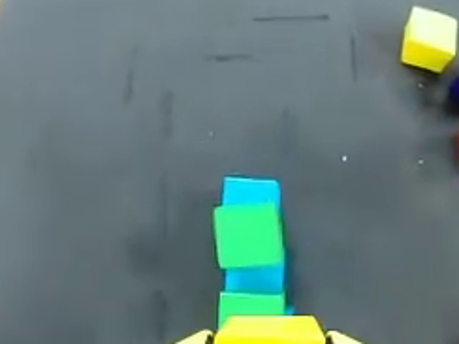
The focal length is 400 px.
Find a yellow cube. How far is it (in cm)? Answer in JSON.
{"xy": [431, 32], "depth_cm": 22.9}
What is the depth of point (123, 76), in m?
0.277
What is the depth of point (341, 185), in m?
0.249
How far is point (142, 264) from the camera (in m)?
0.250
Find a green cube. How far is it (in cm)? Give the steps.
Position in the image: (247, 230)
Edge pixels: (215, 237), (281, 234)
Apparent size = √((281 − 215)² + (237 − 234)²) = 66 px
Real size ≈ 3.2 cm
Depth = focal length × real size ÷ apparent size = 400 × 3.2 ÷ 66 = 19.4 cm
